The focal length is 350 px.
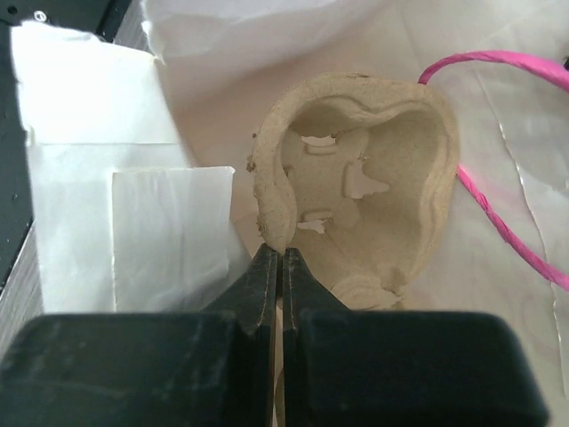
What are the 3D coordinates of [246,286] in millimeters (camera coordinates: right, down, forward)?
(-11, 20, 97)

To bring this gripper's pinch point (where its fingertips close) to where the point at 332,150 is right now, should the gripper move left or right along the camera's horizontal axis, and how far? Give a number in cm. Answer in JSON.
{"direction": "right", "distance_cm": 2.6}

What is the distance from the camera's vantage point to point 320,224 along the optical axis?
191 millimetres

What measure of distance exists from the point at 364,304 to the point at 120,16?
11.89 inches

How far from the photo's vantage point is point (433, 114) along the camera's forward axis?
153 mm

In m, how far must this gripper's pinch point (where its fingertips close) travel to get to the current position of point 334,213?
0.052

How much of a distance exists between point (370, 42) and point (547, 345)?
43.6 centimetres

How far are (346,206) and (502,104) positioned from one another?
319 millimetres

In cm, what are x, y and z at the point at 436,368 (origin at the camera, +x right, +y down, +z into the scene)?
(1.4, 1.4, 3.1)

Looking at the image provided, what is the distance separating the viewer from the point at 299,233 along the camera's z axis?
0.594 ft

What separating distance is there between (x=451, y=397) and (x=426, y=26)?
40.5 centimetres

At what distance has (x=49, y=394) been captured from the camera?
30 millimetres

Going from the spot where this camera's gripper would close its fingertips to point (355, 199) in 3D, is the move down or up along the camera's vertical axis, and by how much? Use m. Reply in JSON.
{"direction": "up", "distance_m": 0.025}

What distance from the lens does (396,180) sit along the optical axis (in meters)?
0.175

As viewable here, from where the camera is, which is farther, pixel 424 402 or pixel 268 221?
pixel 268 221

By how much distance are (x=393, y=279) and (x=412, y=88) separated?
9.2 centimetres

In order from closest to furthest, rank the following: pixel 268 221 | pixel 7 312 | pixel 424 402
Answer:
pixel 424 402, pixel 268 221, pixel 7 312

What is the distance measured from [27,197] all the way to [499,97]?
0.480 meters

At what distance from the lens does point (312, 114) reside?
132mm

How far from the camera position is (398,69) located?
0.359 m

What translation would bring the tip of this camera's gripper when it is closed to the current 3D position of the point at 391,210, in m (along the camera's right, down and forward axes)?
(0.058, -0.019, 0.031)

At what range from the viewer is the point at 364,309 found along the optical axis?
17.0 cm

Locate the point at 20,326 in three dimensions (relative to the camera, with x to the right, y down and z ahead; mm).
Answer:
(-210, 89, 272)

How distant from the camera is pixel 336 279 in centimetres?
16.4

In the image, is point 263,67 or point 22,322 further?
point 263,67

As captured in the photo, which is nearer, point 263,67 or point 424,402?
point 424,402

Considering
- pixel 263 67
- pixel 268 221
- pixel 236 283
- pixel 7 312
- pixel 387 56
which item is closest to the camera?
pixel 236 283
